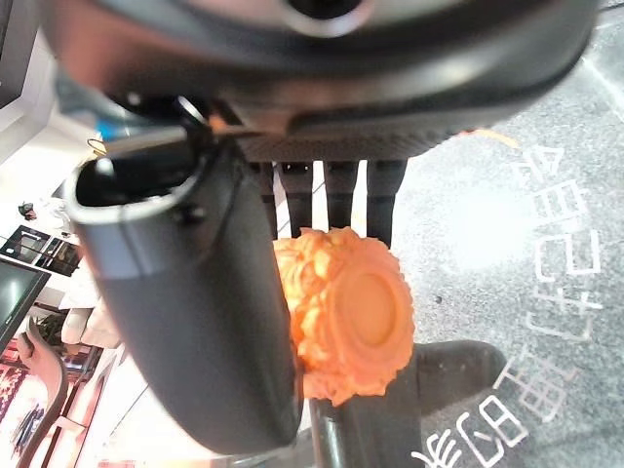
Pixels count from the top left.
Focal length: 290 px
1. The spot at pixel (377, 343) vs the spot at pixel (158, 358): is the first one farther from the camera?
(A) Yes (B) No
A
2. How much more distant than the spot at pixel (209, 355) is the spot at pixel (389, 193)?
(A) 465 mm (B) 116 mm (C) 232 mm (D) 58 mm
D
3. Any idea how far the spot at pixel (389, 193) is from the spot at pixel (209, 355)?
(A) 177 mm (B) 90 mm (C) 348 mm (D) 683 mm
B
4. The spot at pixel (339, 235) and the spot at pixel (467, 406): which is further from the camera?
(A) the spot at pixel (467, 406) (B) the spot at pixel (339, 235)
A
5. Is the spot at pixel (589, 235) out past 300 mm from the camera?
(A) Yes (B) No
B
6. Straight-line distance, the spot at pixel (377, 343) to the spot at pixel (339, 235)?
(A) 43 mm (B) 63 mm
A
